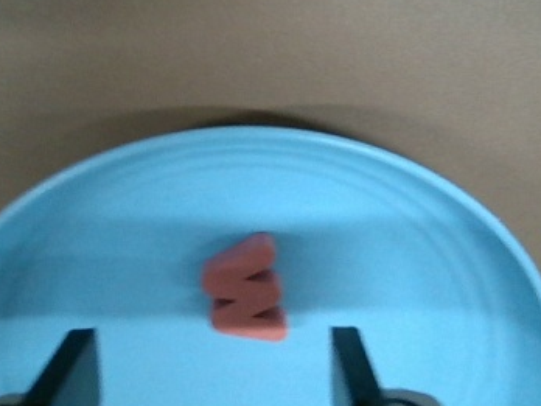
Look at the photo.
Approach-axis distance from fingertips to the red letter at 246,287, please.
21 mm
For alignment with the red letter at 246,287, how much vertical motion in the tool frame does the gripper need?
Up by 10 mm
